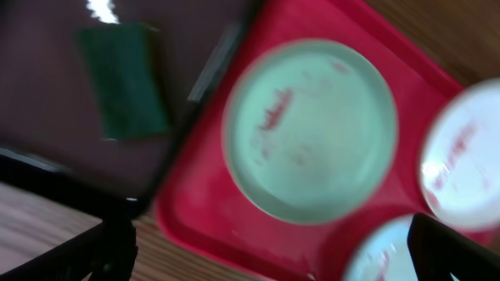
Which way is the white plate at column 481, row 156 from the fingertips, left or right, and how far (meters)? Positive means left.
-0.265
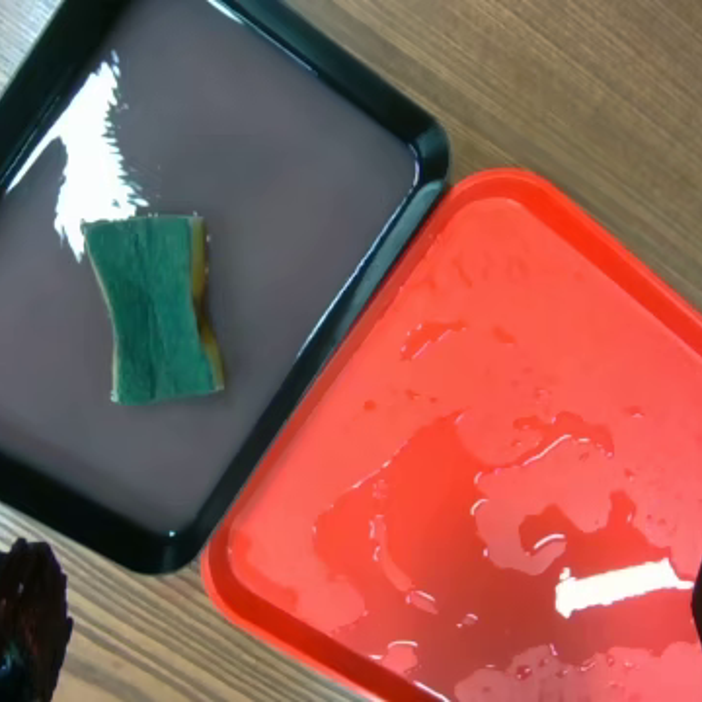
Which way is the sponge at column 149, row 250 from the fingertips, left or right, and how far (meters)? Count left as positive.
0.112
